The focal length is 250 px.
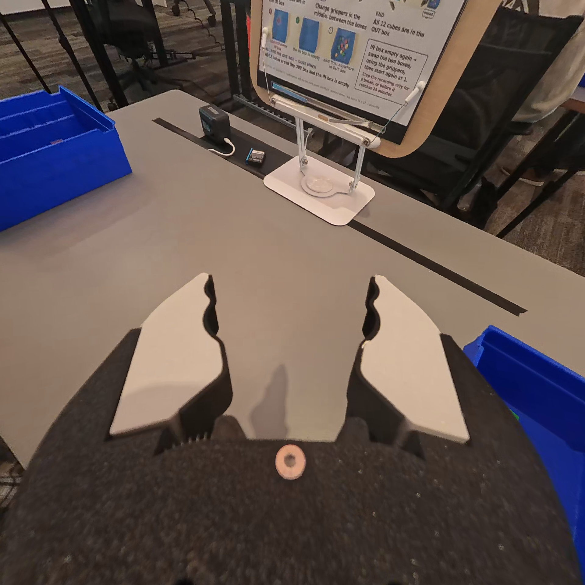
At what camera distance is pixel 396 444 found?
2.52 inches

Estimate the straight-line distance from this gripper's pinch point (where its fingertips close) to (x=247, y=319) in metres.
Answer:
0.26

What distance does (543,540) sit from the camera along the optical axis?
0.142 ft

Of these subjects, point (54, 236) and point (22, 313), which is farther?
point (54, 236)

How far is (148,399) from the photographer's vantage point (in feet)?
0.21

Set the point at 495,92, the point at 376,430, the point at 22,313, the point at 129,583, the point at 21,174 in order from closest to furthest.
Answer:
the point at 129,583 < the point at 376,430 < the point at 22,313 < the point at 21,174 < the point at 495,92

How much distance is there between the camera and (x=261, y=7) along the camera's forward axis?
37.9cm

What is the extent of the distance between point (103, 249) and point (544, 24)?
1196 mm

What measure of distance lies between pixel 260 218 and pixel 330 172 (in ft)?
0.74

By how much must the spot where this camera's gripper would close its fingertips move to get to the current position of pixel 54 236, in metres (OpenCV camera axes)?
(-0.430, -0.091, 0.300)

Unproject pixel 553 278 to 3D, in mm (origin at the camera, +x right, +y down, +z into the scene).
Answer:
(503, -28, 472)

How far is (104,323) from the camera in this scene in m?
0.37

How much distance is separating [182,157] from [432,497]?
0.72 m

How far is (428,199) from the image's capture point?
123.6cm

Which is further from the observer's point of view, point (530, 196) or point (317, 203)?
point (530, 196)

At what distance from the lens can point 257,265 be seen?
44.2 cm

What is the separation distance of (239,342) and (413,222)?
439 mm

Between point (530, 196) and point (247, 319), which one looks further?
point (530, 196)

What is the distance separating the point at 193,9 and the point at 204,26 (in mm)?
744

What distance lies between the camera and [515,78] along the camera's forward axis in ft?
2.48

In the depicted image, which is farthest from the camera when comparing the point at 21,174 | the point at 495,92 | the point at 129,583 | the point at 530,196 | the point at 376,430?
the point at 530,196

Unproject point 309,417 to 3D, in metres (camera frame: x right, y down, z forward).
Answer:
(0.022, 0.163, 0.320)

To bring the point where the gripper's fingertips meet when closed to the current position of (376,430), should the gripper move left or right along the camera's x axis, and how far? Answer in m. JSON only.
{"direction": "right", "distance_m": 0.024}

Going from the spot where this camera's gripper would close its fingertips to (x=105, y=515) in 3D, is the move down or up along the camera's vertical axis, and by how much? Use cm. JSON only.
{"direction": "down", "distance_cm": 4.7}

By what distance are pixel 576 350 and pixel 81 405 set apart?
0.61m

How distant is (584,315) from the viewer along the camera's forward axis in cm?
43.2

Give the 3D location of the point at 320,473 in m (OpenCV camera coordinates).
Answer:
(0.005, 0.035, 0.048)
